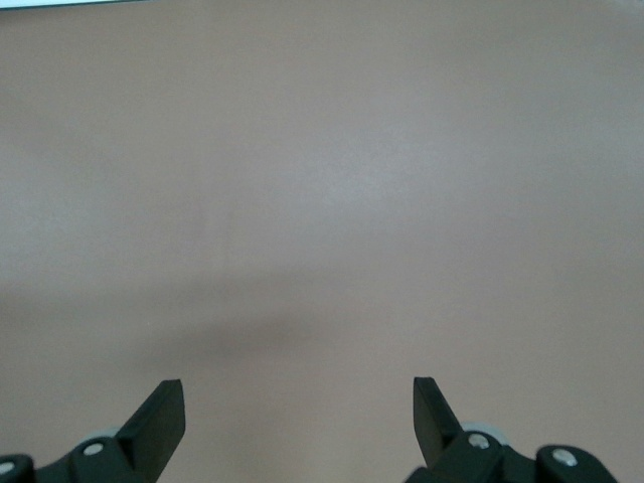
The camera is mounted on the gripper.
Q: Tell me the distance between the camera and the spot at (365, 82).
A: 618 mm
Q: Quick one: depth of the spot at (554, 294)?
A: 652 mm
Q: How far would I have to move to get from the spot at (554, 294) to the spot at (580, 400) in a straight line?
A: 194 mm
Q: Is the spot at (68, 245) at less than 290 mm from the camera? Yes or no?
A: no
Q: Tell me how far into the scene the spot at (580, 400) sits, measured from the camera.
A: 666 mm
